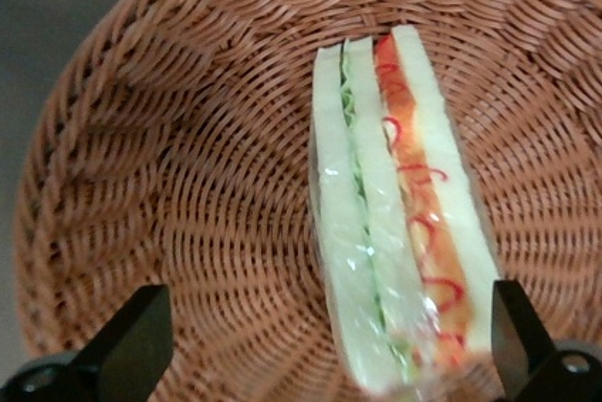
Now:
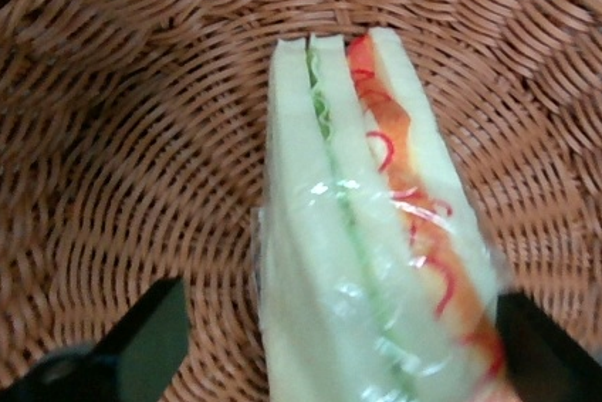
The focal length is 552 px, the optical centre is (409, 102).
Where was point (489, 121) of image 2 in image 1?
[503, 92]
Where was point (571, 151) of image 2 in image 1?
[577, 110]
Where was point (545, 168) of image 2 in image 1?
[556, 127]
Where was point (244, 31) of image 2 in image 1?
[289, 43]
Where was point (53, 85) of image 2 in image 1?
[145, 107]
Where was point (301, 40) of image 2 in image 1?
[337, 45]
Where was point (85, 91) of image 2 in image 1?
[169, 108]
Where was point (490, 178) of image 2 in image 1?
[510, 140]
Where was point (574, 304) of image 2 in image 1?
[593, 240]
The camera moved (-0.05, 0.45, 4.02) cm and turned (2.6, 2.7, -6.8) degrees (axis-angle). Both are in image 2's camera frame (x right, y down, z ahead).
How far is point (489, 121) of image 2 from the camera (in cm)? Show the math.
Match in image 1: (503, 92)
Lens distortion: small
Without the rotation = (503, 92) rotated by (-2.6, -2.7, 6.8) degrees = (476, 127)
Disparity in x = 476 - 489 = -13 px
Pixels from centre = 476 - 409 = 67 px
Depth = (focal length × move right - pixels from centre × move ahead) / disparity = (552 × (-0.05) - 67 × 4.02) / (-13) = (-27.6 - 269.34) / (-13) = -296.94 / (-13) = 22.8 cm
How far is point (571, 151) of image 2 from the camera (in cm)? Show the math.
Match in image 1: (577, 110)
Lens distortion: small
Without the rotation = (577, 110) rotated by (-2.6, -2.7, 6.8) degrees = (546, 153)
Disparity in x = 546 - 571 = -25 px
Pixels from centre = 546 - 409 = 137 px
Depth = (focal length × move right - pixels from centre × move ahead) / disparity = (552 × (-0.05) - 137 × 4.02) / (-25) = (-27.6 - 550.74) / (-25) = -578.34 / (-25) = 23.1 cm
